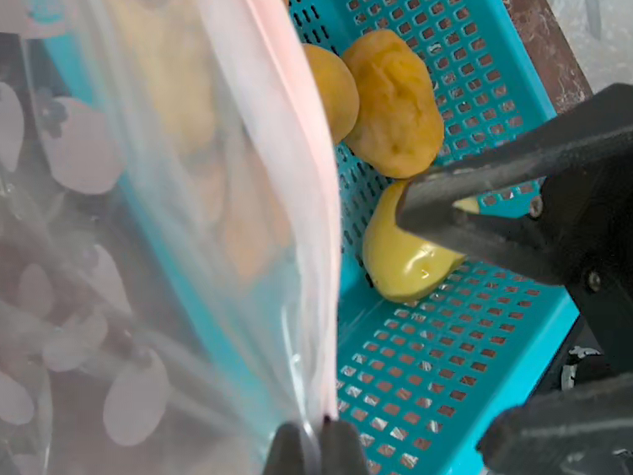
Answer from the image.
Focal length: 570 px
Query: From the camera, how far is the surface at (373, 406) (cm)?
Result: 31.8
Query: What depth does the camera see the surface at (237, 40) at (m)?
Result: 0.080
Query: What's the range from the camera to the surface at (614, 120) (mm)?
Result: 155
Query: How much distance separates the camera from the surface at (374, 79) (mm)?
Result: 336
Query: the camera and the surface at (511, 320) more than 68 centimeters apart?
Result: nope
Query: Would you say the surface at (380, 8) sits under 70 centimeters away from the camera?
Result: yep
